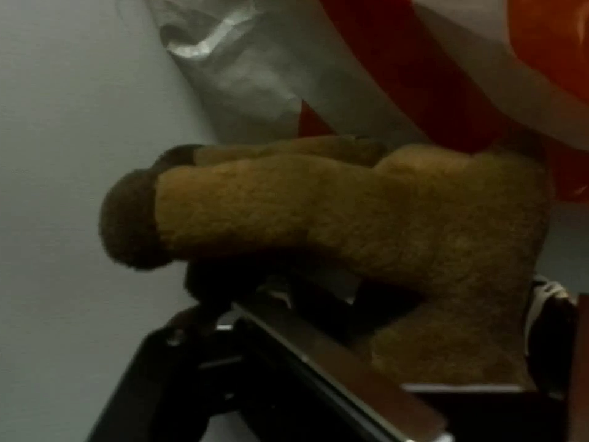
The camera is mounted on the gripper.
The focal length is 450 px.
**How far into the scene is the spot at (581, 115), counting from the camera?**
about 0.109 m

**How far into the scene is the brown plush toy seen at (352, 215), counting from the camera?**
about 0.110 m

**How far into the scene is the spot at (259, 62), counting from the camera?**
about 0.143 m

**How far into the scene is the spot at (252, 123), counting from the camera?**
about 0.154 m

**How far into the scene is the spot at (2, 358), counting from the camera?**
about 0.205 m

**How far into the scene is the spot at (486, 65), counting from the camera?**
about 0.115 m

